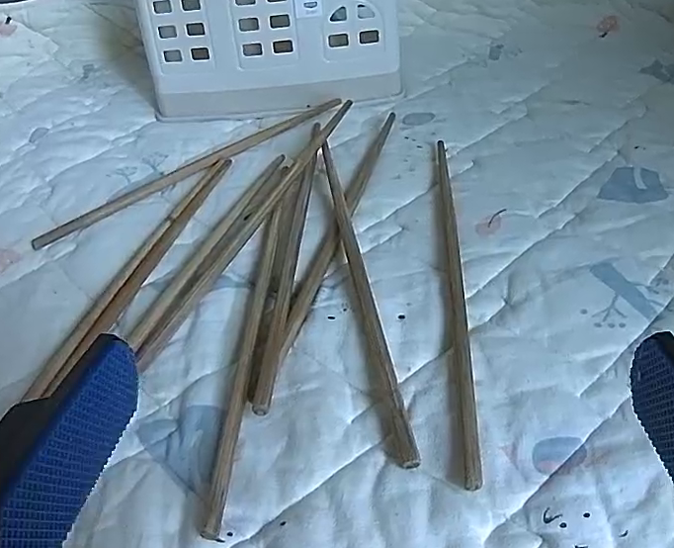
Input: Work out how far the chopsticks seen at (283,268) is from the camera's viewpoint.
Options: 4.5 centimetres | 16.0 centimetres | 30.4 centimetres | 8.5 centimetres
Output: 30.4 centimetres
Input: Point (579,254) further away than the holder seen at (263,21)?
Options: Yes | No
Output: No
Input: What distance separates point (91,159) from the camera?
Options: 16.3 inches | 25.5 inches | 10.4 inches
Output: 16.3 inches
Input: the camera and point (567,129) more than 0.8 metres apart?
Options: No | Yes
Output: No
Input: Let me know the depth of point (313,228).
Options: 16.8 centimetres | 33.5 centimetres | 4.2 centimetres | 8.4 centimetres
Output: 33.5 centimetres
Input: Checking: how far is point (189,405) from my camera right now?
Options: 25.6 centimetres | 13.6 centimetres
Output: 25.6 centimetres
